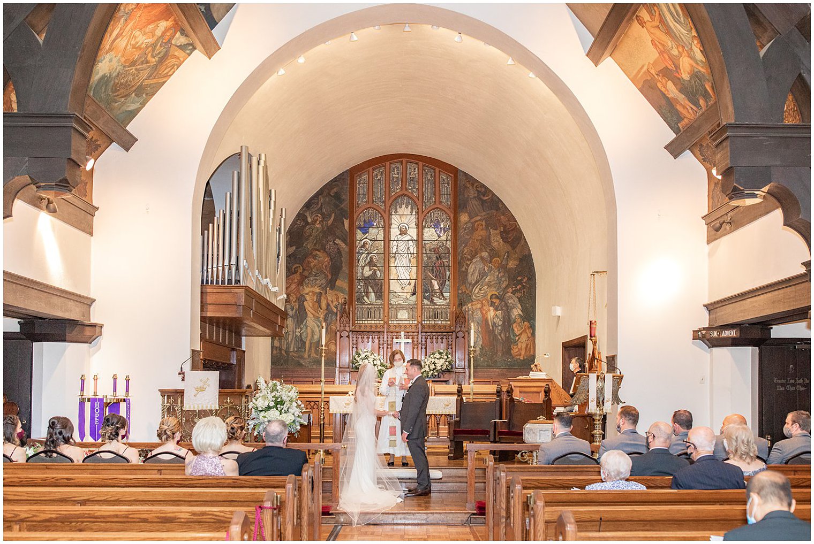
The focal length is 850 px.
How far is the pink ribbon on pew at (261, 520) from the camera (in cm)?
435.9
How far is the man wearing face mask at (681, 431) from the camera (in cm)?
724.6
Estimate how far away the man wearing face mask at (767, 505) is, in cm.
336.5
